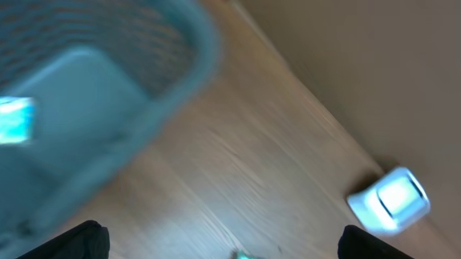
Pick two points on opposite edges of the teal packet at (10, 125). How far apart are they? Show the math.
Physical span ≈ 7.7 cm
Endpoints: (10, 96), (10, 143)
Span in pixels = 143 − 96 = 47 px
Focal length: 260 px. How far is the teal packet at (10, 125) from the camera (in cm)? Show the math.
Distance from the camera = focal length × physical span ÷ span in pixels = 260 × 7.7 ÷ 47 = 42.6 cm
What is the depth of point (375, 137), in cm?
61.2
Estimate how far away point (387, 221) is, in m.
0.539
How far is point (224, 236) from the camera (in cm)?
50.7
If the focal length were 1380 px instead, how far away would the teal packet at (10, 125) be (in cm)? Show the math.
Distance from the camera = focal length × physical span ÷ span in pixels = 1380 × 7.7 ÷ 47 = 226.1 cm
